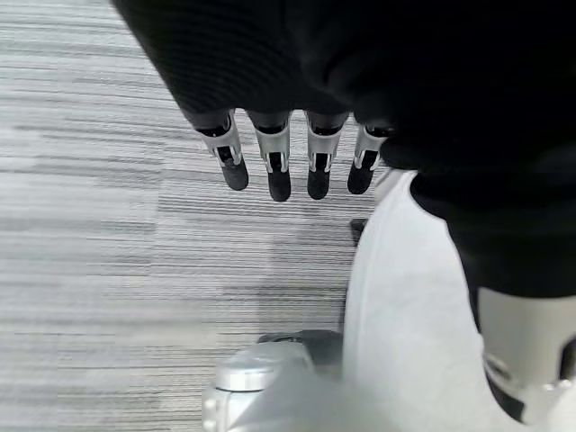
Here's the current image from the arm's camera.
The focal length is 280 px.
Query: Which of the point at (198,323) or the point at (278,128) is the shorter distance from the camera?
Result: point at (278,128)
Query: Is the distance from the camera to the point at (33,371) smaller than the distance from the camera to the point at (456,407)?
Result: no
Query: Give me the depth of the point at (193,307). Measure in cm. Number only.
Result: 53.6
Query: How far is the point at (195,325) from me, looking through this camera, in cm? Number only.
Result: 53.0
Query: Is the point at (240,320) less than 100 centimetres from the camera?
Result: yes
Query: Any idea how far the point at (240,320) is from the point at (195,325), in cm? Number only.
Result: 8.3
